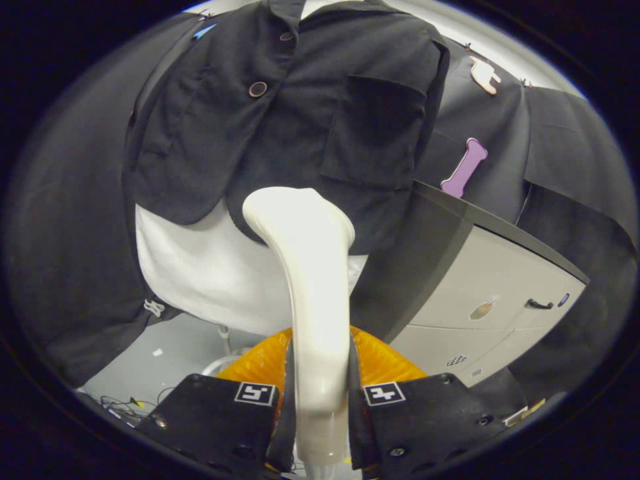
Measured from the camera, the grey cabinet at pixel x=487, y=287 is 198 millimetres away.
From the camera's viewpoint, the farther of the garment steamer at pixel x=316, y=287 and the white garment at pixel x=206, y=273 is the white garment.
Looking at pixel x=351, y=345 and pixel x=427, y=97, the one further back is pixel x=427, y=97.
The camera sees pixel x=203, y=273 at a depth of 237 millimetres.
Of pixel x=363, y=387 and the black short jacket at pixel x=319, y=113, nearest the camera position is pixel x=363, y=387.
